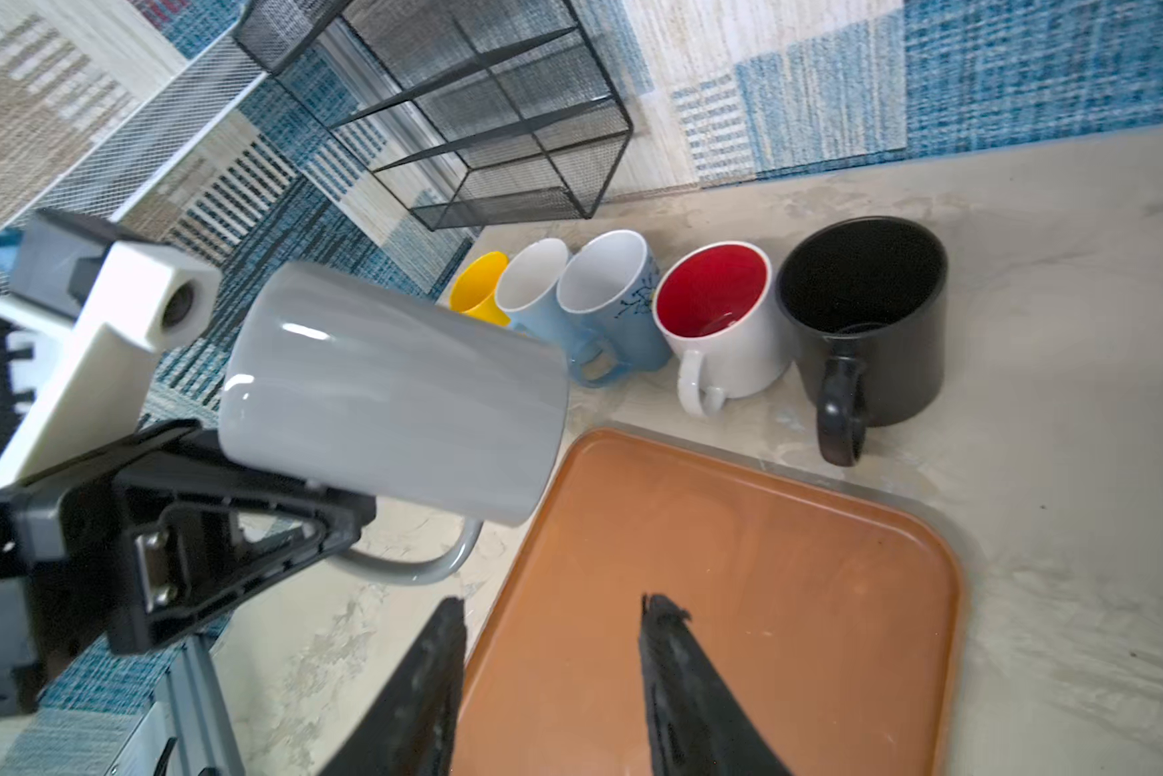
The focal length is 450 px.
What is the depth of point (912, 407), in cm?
27.4
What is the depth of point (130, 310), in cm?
15.5
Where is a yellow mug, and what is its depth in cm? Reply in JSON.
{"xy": [478, 281], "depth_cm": 51.8}
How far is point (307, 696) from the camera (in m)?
0.44
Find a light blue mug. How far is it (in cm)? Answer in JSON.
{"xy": [527, 283], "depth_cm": 45.9}
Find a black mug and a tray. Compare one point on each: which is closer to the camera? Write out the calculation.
Black mug: at (861, 281), depth ~ 29.1 cm
Tray: at (817, 585), depth ~ 26.2 cm
Depths: 26.2 < 29.1
Closer to the camera: tray
